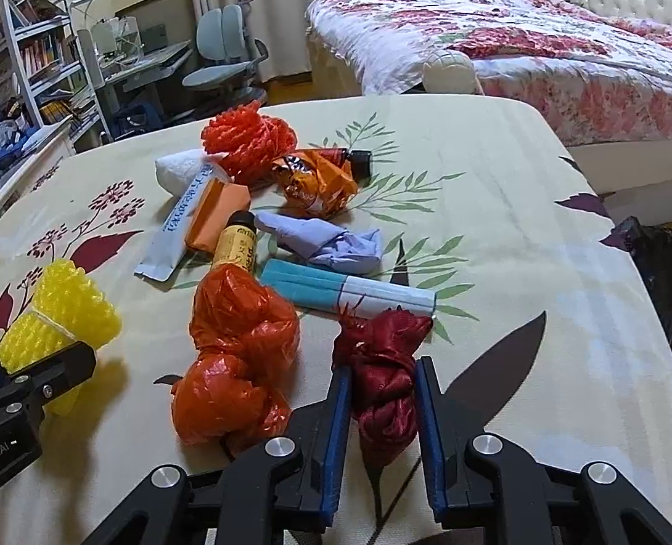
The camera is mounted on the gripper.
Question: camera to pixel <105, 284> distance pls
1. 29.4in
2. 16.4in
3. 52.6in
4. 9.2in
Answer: 4

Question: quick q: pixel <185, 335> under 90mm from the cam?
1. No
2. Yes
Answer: 1

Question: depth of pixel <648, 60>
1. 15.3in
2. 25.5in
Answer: 2

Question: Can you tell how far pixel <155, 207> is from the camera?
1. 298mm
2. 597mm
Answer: 1

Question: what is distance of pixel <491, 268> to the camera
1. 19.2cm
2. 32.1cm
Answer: 1

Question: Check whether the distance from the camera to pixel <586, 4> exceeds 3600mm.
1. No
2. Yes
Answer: 1

